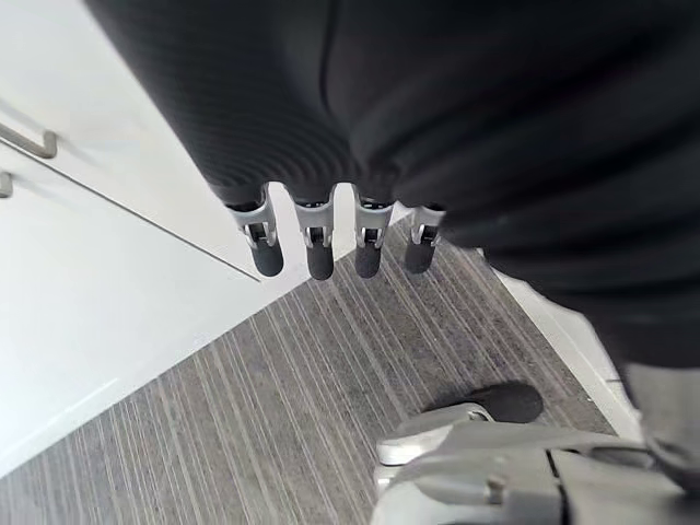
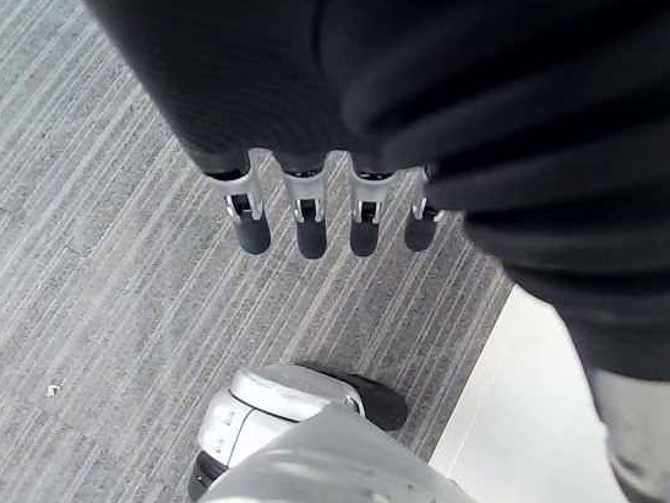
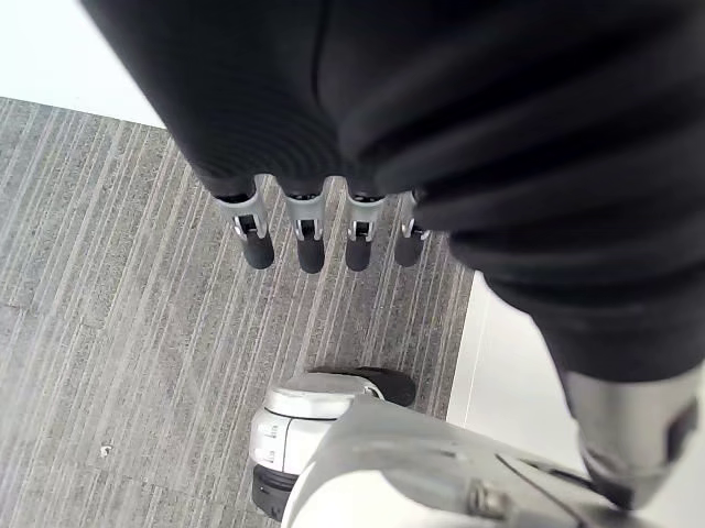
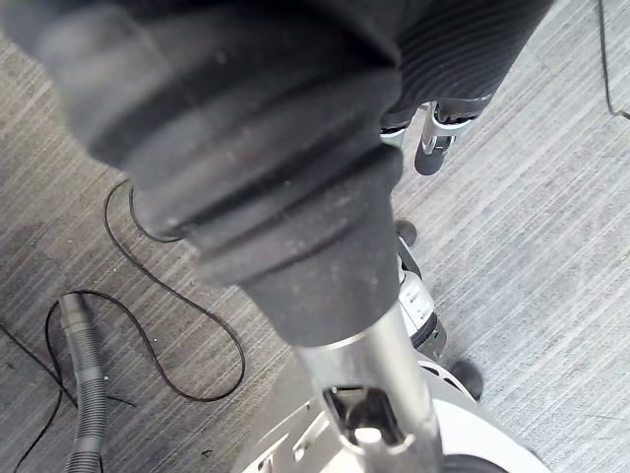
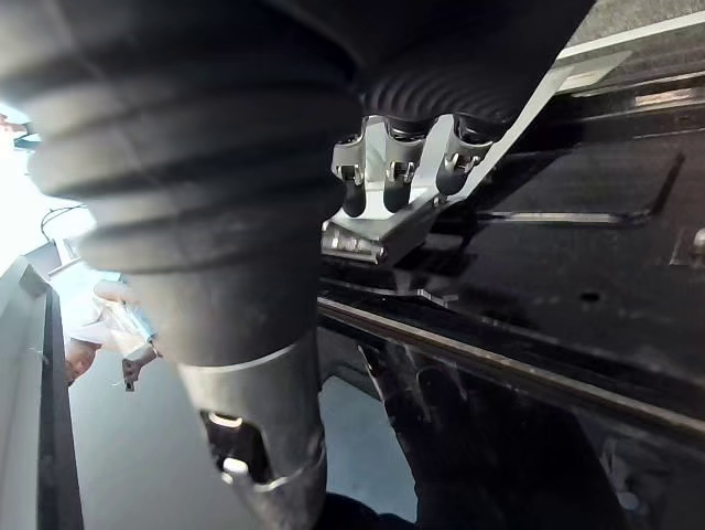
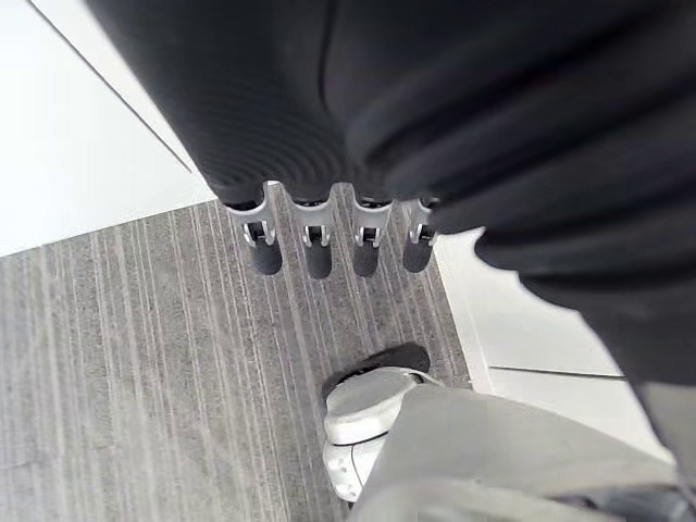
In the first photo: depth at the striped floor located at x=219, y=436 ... 62.5 centimetres.
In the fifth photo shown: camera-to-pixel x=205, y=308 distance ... 5.6 centimetres.
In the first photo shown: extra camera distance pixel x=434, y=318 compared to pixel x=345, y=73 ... 51.7 centimetres.
